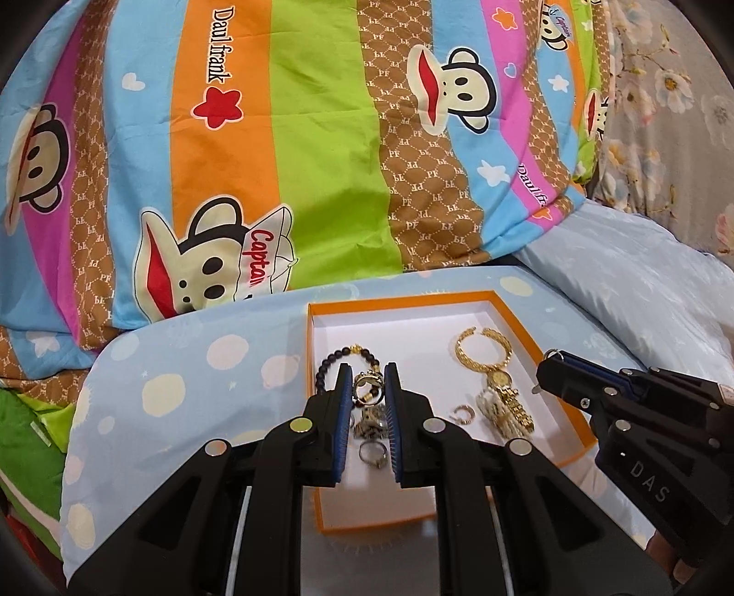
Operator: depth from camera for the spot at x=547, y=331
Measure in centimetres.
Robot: 28.7 cm
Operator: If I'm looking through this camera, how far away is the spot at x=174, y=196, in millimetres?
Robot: 248 mm
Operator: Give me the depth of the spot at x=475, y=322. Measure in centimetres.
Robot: 29.5 cm
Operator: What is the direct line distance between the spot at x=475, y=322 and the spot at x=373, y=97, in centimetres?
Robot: 34.1 cm
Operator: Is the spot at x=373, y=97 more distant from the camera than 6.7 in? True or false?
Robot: True
